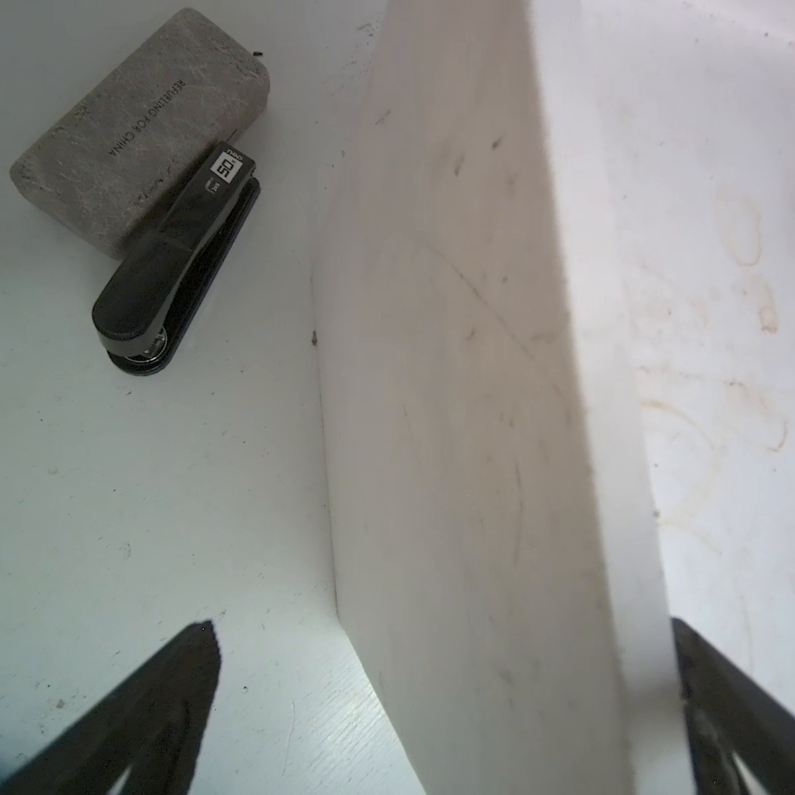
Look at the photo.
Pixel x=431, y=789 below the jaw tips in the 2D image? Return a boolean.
True

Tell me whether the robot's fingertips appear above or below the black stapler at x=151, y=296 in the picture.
Below

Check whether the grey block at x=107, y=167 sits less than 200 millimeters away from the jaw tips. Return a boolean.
False

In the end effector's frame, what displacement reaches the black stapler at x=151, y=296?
158 millimeters left, 21 millimeters up and 180 millimeters forward

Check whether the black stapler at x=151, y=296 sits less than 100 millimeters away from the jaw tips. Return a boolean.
False

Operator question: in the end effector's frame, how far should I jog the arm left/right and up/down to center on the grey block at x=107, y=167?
199 millimeters left and 80 millimeters up

